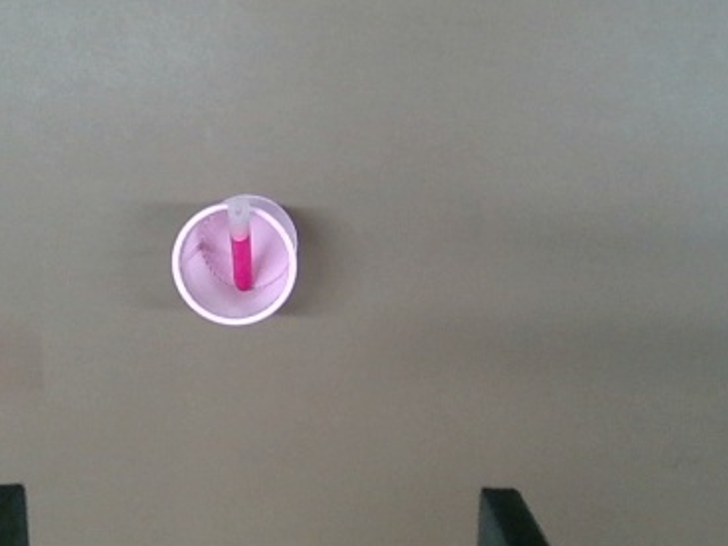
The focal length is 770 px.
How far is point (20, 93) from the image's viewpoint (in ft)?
2.01

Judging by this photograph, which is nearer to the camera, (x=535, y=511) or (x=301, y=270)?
(x=301, y=270)

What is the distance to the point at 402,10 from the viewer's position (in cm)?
61.3

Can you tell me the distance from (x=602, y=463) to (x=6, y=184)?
57.1 cm

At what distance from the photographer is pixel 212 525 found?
69.5 centimetres

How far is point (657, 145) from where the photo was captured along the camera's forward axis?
0.64m

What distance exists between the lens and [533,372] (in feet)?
2.22

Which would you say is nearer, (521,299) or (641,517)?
(521,299)

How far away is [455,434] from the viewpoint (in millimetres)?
686

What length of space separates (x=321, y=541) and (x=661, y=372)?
33.4 centimetres

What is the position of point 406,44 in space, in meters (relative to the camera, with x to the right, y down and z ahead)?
(0.033, -0.185, 0.618)

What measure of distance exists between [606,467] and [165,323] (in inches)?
16.04

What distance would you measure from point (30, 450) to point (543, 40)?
1.859 feet

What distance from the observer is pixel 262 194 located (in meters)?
0.64

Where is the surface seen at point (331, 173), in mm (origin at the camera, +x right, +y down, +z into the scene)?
(-28, -83, 637)

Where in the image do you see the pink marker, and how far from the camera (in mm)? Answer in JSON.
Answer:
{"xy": [240, 252], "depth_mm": 609}

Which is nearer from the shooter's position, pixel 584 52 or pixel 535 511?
pixel 584 52

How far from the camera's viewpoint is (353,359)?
669mm
